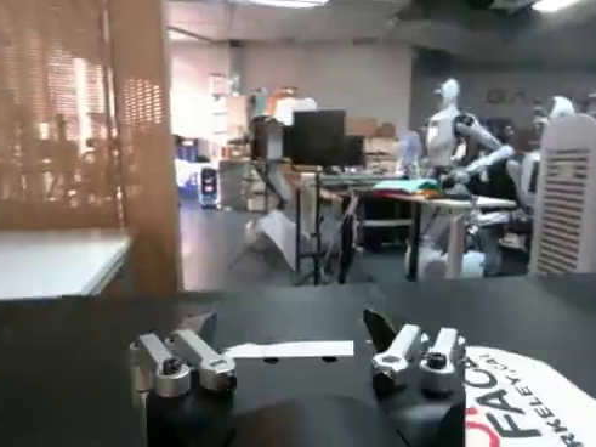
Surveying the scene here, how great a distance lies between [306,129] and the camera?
257.1cm

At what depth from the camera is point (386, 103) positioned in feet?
23.20

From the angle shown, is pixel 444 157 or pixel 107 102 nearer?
pixel 107 102

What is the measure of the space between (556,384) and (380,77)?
7.20 m

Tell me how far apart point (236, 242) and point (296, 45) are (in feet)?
12.90

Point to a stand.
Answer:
[317, 199]

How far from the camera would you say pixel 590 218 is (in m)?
1.43

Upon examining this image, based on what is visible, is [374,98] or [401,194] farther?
[374,98]

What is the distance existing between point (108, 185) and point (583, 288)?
1223mm

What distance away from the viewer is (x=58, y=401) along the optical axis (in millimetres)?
373

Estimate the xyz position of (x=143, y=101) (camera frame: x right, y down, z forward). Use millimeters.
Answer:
(-436, -344, 1103)

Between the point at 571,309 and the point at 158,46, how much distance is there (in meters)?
1.06

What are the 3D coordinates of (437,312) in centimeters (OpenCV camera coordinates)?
(20.2, 13.0, 59.8)

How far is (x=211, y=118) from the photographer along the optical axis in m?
6.85

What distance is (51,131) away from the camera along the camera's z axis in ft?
3.94

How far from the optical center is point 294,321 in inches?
22.09

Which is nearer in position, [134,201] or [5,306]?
[5,306]

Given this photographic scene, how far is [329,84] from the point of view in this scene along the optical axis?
694.5 cm
